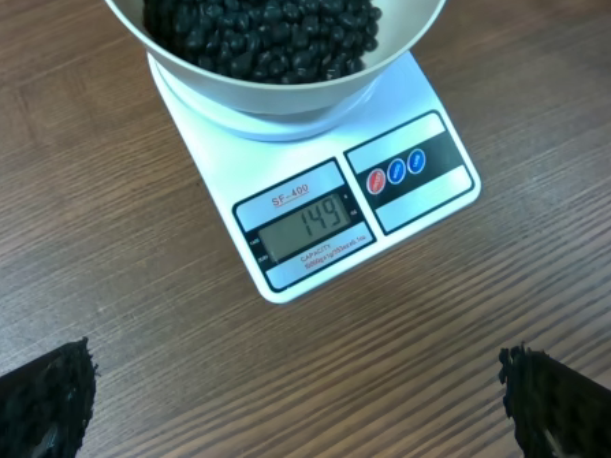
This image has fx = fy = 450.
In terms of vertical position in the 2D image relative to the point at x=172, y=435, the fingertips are further up.
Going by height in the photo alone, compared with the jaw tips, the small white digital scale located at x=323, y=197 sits higher.
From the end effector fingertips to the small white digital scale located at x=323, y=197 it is 167 millimetres.
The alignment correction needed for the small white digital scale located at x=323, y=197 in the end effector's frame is 8 millimetres right and 33 millimetres down.
